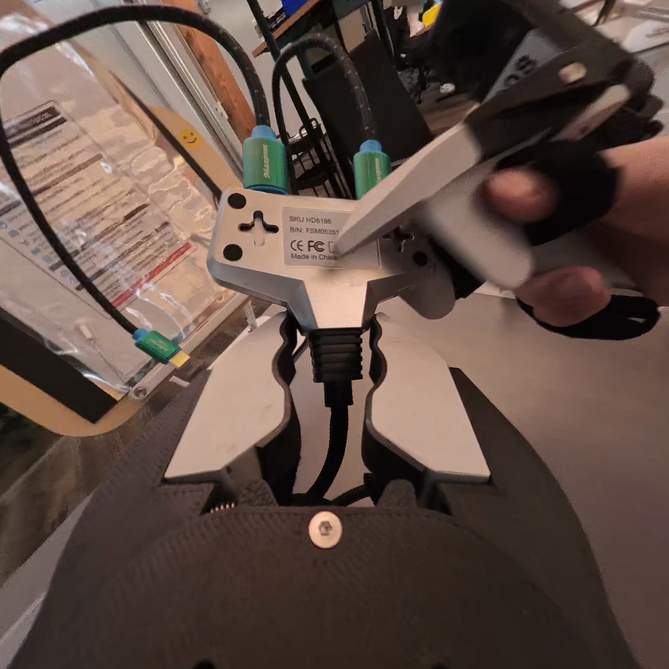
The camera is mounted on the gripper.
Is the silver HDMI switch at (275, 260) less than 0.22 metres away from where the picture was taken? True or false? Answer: True.
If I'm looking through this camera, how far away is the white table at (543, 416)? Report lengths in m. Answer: Somewhere near 0.250 metres.
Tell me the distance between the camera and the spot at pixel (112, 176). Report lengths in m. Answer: I'd say 0.300 metres.
